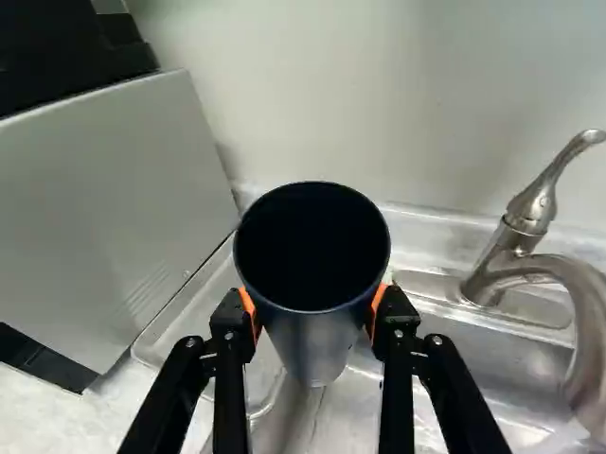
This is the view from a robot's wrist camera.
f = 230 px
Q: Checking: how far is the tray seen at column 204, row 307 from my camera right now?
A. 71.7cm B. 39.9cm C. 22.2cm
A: B
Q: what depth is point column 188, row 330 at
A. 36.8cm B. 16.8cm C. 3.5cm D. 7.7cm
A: A
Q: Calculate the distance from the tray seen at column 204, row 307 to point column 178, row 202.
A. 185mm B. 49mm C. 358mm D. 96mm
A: A
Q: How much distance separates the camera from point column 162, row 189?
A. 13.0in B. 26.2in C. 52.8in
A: A
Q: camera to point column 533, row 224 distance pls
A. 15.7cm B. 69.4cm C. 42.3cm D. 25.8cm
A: D
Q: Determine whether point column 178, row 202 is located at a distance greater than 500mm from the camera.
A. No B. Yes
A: A
